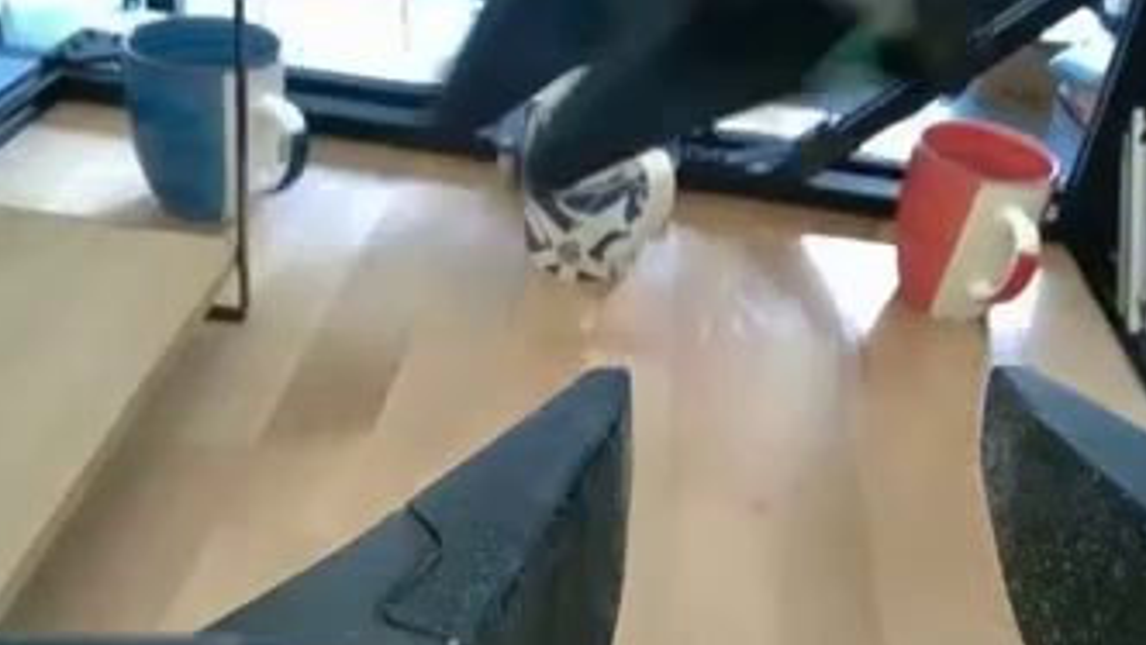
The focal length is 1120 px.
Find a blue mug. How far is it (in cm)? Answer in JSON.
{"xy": [181, 50], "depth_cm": 64.5}
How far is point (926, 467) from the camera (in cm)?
57.1
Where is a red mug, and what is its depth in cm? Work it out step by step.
Location: (978, 170)
Edges: (951, 315), (990, 126)
Size in pixels = sqrt((990 - 951)**2 + (315 - 126)**2) = 193 px
True size ~ 11.9 cm
Distance from the camera = focal length * true size / size in pixels = 1120 * 11.9 / 193 = 69.1 cm
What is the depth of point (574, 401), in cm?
9.7
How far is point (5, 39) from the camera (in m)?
2.77
